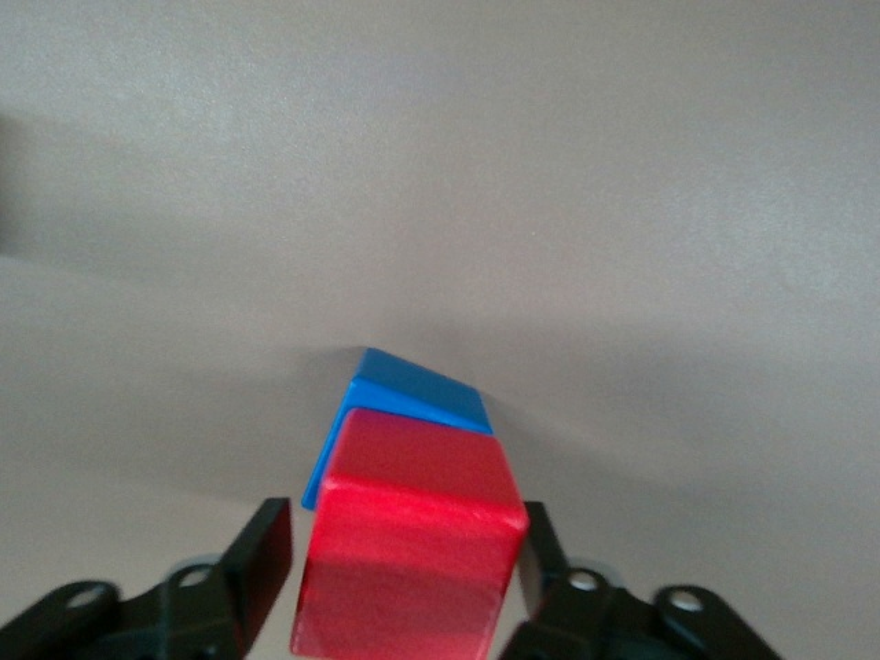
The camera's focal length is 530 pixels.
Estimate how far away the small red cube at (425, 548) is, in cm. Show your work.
Real size ~ 5.0 cm
Edge pixels: (313, 528), (514, 565)
Size in the image = sqrt((514 - 313)**2 + (565 - 528)**2) = 204 px
Distance from the camera = focal length * real size / size in the image = 530 * 5.0 / 204 = 13.0 cm
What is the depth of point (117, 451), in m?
0.22
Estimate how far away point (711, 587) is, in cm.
24.3
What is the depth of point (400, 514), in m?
0.12
